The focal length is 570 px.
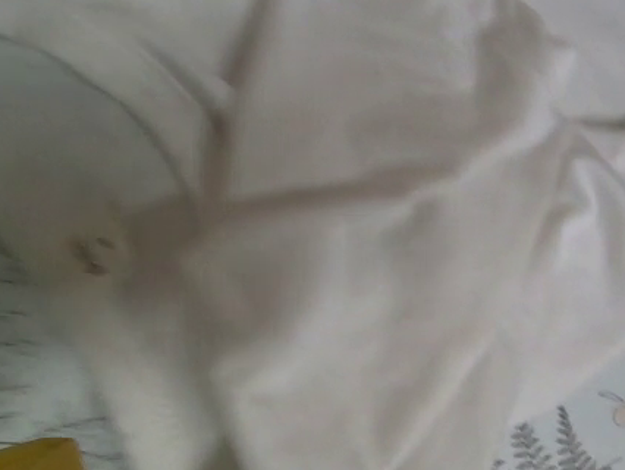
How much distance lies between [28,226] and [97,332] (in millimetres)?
39

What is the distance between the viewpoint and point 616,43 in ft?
0.78

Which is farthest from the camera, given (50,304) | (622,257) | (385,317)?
(622,257)

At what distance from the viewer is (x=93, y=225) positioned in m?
0.18

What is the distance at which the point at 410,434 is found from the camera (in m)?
0.20

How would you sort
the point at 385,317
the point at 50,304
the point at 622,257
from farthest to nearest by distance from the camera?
the point at 622,257
the point at 385,317
the point at 50,304

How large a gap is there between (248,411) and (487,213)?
112 millimetres

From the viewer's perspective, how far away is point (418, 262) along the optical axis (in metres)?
0.20

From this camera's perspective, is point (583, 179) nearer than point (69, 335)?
No

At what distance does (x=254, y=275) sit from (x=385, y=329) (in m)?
0.05

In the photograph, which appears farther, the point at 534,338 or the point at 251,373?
the point at 534,338

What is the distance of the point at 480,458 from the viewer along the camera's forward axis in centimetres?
20.1

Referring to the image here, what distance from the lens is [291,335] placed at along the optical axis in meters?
0.19

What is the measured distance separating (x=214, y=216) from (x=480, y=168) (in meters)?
0.10

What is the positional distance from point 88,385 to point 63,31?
0.11 metres

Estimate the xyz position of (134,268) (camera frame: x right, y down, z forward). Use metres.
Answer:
(-0.056, 0.011, 0.185)

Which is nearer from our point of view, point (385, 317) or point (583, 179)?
point (385, 317)

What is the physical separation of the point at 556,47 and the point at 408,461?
0.566ft

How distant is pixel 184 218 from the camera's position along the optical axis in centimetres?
19.0

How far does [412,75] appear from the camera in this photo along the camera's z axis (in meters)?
0.21

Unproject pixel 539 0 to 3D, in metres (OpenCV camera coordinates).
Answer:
(0.093, -0.096, 0.230)

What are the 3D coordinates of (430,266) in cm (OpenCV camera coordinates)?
(4.3, 1.2, 20.6)

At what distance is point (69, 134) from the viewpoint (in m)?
0.19
